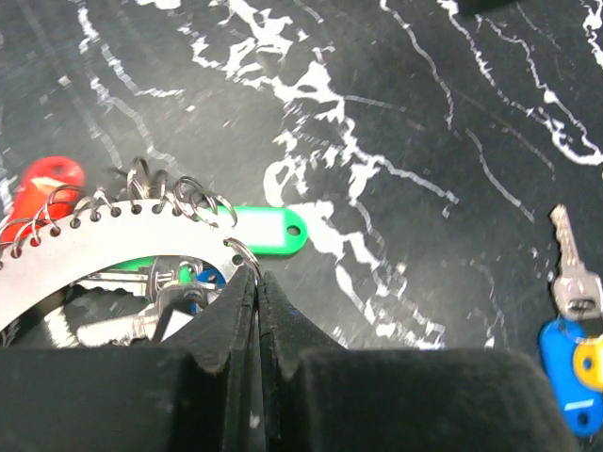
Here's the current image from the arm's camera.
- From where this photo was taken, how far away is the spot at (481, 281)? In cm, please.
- 19.4 cm
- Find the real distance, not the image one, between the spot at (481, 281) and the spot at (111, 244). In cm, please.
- 16.1 cm
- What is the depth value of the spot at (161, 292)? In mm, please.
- 154 mm
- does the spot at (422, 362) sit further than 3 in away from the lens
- no
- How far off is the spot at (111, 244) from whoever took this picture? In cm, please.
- 14.8 cm
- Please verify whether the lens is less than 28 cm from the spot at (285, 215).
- yes
